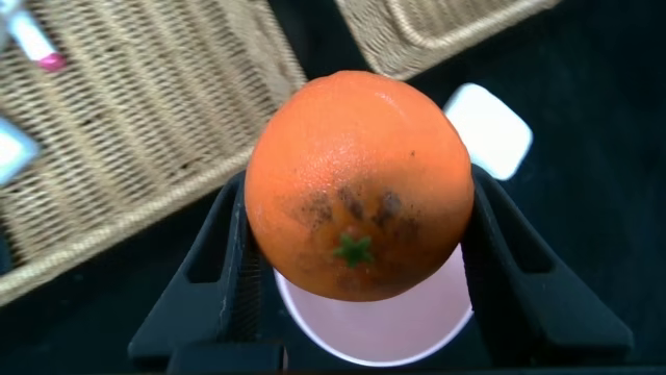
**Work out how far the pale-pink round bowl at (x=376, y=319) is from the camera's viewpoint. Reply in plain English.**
Relative to the camera, the pale-pink round bowl at (x=376, y=319) sits at a depth of 0.230 metres.

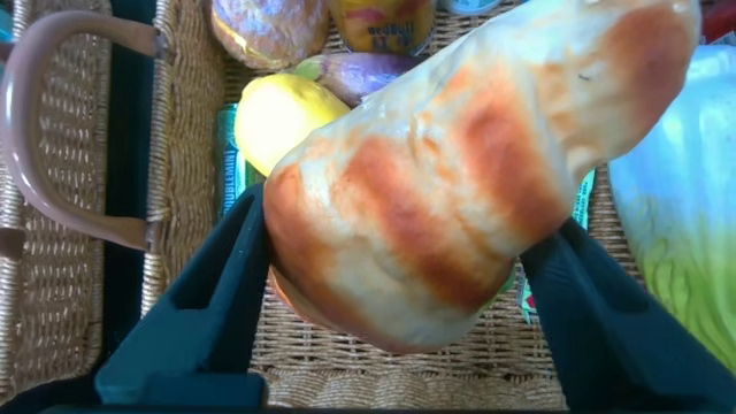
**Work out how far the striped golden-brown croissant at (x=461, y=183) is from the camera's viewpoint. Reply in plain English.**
Relative to the camera, the striped golden-brown croissant at (x=461, y=183) sits at a depth of 0.080 metres.

